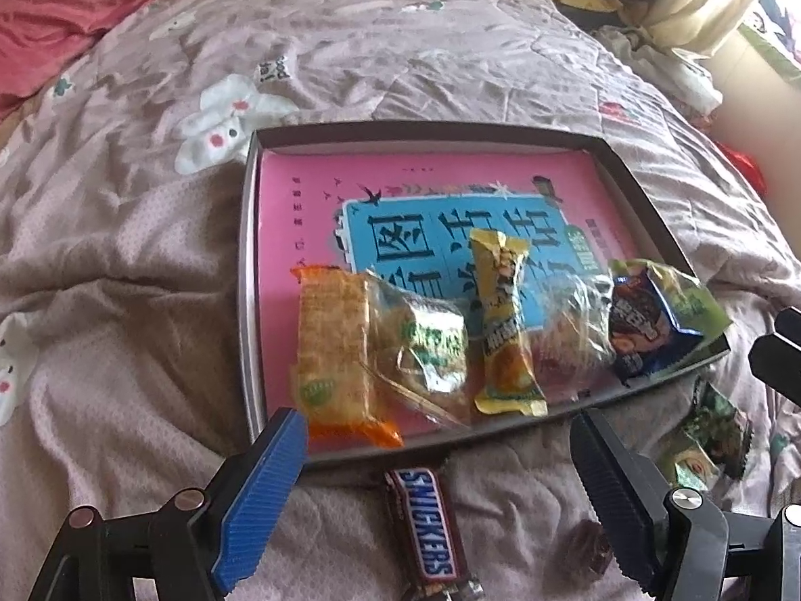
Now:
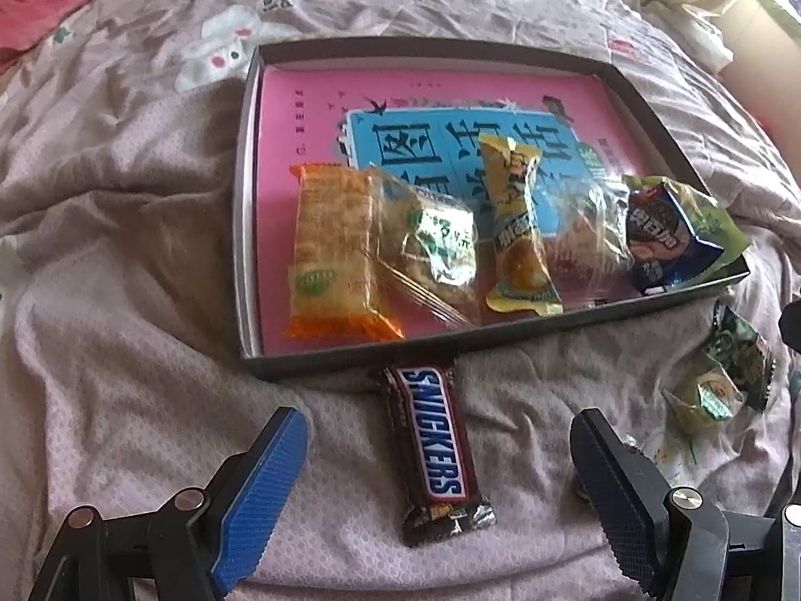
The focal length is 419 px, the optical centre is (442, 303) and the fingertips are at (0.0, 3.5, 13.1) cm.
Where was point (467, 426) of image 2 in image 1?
[457, 514]
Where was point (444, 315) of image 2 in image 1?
[437, 418]
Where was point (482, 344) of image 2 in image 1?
[471, 442]
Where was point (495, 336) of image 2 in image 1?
[483, 436]
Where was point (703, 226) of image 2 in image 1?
[685, 308]
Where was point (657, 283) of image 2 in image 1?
[638, 373]
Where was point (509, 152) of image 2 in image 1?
[498, 250]
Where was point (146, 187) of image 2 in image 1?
[152, 280]
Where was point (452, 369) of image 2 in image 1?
[444, 466]
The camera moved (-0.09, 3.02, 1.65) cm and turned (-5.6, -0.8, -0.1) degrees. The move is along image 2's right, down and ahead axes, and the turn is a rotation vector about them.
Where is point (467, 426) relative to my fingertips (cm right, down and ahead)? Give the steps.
Same point in image 1: (457, 514)
Lens distortion: too large to triangulate
Estimated depth ~ 17.9 cm
Right of the camera = (x - centre x) * depth / focal length = (467 - 442) * 17.9 / 419 = 1.1 cm
Down from the camera = (y - centre y) * depth / focal length = (426 - 303) * 17.9 / 419 = 5.3 cm
From the fingertips = (right, down, depth) - fingertips = (1.1, 5.3, 17.9) - (0.0, 3.5, 13.1) = (1.1, 1.8, 4.8) cm
Would the fingertips close on that exact spot? no
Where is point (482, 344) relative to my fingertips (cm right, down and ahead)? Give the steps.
Same point in image 1: (471, 442)
Lens distortion: too large to triangulate
Estimated depth ~ 18.2 cm
Right of the camera = (x - centre x) * depth / focal length = (482 - 442) * 18.2 / 419 = 1.7 cm
Down from the camera = (y - centre y) * depth / focal length = (344 - 303) * 18.2 / 419 = 1.8 cm
From the fingertips = (right, down, depth) - fingertips = (1.7, 1.8, 18.2) - (0.0, 3.5, 13.1) = (1.7, -1.7, 5.1) cm
Would the fingertips close on that exact spot? no
